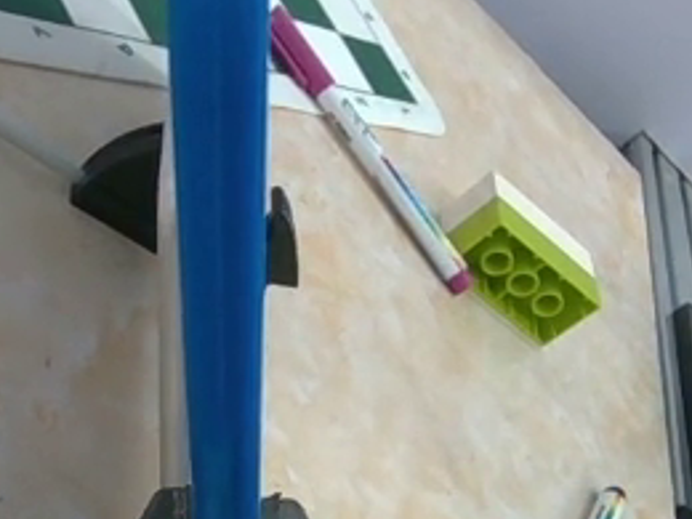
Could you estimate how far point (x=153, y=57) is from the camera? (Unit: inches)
16.3 in
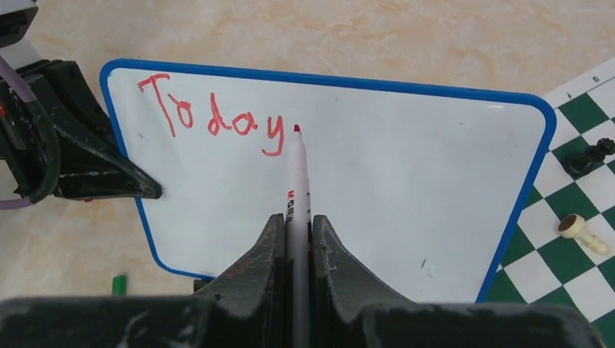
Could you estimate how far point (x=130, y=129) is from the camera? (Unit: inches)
11.5 in
